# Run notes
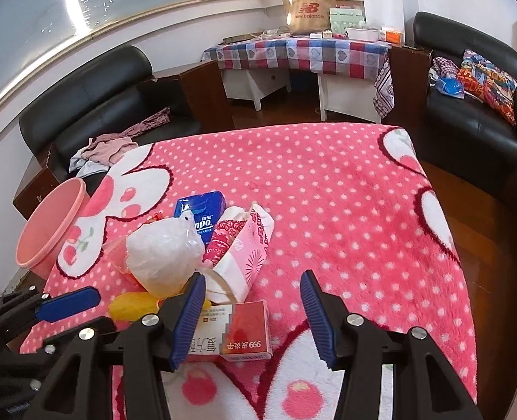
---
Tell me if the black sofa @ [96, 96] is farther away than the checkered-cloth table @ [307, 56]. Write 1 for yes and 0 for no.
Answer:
0
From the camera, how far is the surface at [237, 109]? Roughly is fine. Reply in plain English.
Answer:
Measured from the camera, the surface at [237, 109] is 168 cm away.
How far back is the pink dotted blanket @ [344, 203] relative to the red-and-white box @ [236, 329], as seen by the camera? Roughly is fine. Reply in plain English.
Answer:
The depth gap between the red-and-white box @ [236, 329] and the farther pink dotted blanket @ [344, 203] is 9 cm.
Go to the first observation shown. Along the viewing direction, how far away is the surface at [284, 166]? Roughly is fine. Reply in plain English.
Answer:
The surface at [284, 166] has a depth from the camera of 29 cm.
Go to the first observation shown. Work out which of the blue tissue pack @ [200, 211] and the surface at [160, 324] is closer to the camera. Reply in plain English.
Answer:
Comparing the blue tissue pack @ [200, 211] and the surface at [160, 324], the smaller distance from the camera belongs to the surface at [160, 324].
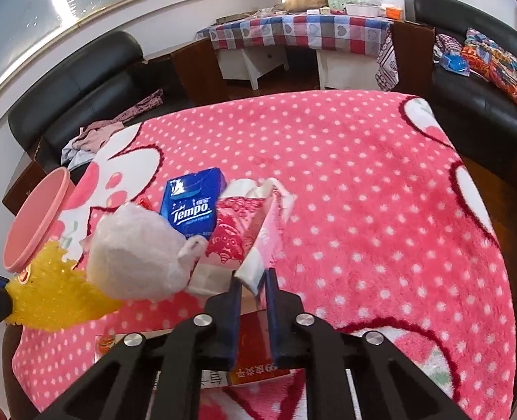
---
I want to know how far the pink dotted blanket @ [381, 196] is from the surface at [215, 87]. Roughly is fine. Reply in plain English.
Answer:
A string stretched from the pink dotted blanket @ [381, 196] to the surface at [215, 87] would measure 83 cm.
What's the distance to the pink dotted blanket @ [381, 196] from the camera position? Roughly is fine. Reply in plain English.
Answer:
The distance from the camera to the pink dotted blanket @ [381, 196] is 17 cm.
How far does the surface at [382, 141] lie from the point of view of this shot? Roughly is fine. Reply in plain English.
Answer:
Seen from the camera, the surface at [382, 141] lies at a depth of 20 cm.
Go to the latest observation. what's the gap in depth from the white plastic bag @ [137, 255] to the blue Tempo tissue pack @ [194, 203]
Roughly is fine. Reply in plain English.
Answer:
Depth-wise, the blue Tempo tissue pack @ [194, 203] exceeds the white plastic bag @ [137, 255] by 7 cm.
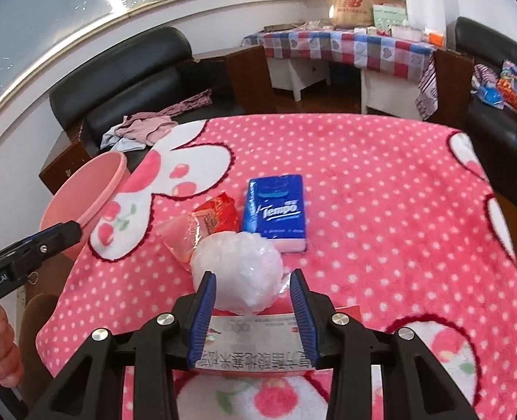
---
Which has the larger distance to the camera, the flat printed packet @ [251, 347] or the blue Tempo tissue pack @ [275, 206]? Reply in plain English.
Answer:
Of the pair the flat printed packet @ [251, 347] and the blue Tempo tissue pack @ [275, 206], the one farther out is the blue Tempo tissue pack.
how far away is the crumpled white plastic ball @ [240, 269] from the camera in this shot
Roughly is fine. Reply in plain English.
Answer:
Along the camera's viewing axis, the crumpled white plastic ball @ [240, 269] is 13 cm out.
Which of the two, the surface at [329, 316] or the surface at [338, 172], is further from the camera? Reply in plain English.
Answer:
Given the surface at [329, 316] and the surface at [338, 172], the farther one from the lens is the surface at [338, 172].
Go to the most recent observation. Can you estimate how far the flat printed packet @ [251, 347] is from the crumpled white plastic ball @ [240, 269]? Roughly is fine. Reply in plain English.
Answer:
The crumpled white plastic ball @ [240, 269] and the flat printed packet @ [251, 347] sit about 5 cm from each other.
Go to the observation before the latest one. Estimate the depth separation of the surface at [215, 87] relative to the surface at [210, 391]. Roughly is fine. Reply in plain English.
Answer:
Along the optical axis, the surface at [215, 87] lies beyond the surface at [210, 391] by 69 cm.
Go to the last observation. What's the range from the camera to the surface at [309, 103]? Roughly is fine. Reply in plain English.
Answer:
The surface at [309, 103] sits 146 cm from the camera.
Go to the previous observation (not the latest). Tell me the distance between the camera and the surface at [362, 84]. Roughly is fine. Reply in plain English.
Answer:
The depth at the surface at [362, 84] is 99 cm.
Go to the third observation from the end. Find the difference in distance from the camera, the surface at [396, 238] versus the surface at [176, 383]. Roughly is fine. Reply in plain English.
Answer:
The depth gap between the surface at [176, 383] and the farther surface at [396, 238] is 6 cm.
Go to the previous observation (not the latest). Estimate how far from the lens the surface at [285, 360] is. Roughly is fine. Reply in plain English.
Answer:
Relative to the camera, the surface at [285, 360] sits at a depth of 6 cm.
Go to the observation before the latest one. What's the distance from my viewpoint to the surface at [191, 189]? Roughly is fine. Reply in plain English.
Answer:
The camera sees the surface at [191, 189] at a depth of 18 cm.
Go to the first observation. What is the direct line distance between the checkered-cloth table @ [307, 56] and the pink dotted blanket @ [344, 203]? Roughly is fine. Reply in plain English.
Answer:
The segment joining the checkered-cloth table @ [307, 56] and the pink dotted blanket @ [344, 203] has a length of 114 cm.
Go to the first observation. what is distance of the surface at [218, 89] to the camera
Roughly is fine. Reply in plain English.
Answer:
Measured from the camera, the surface at [218, 89] is 83 cm away.
